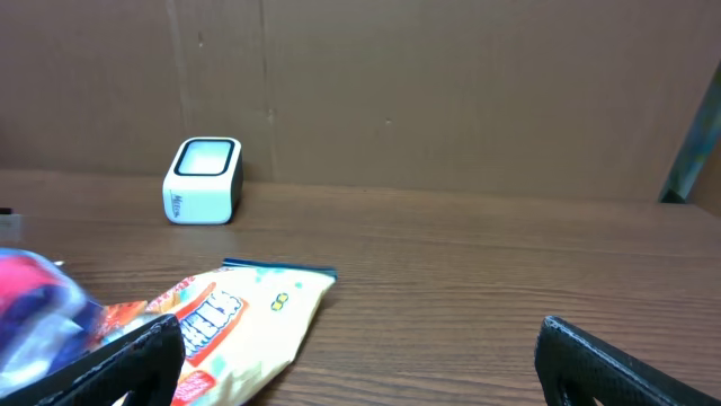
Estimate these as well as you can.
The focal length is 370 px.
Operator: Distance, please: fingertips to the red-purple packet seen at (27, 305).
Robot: 10.2 inches.
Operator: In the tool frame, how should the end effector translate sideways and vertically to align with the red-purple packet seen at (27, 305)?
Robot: Left 8.5 inches, down 3.5 inches.
